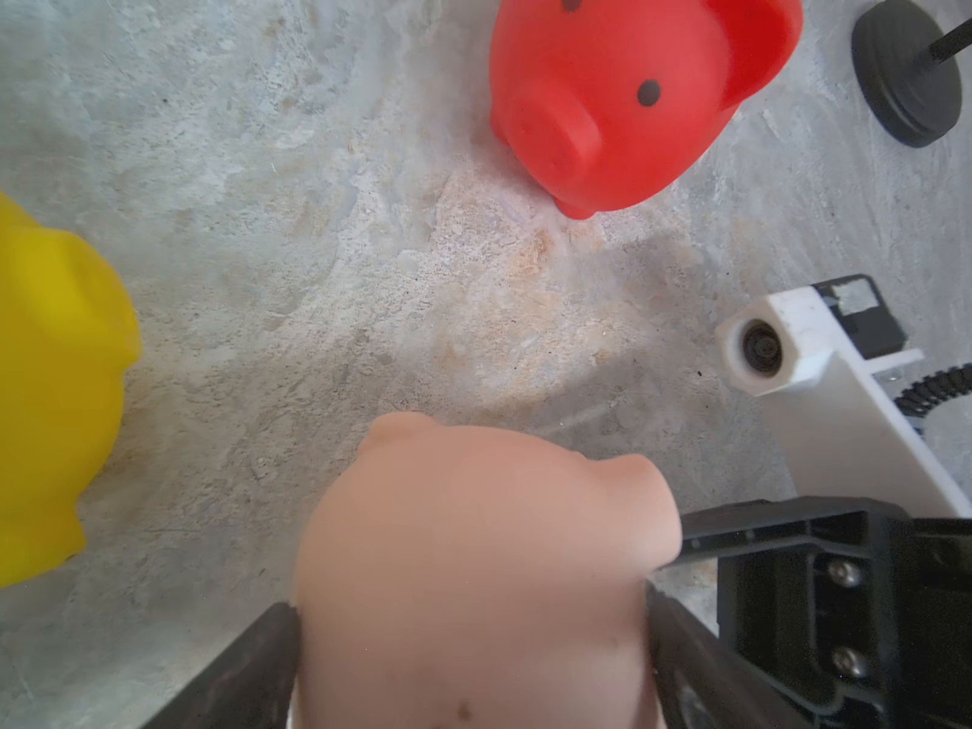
* **TCP lateral offset to the yellow piggy bank:** 91 mm to the left
* **the yellow piggy bank along-axis offset from fingertips:** 16 mm
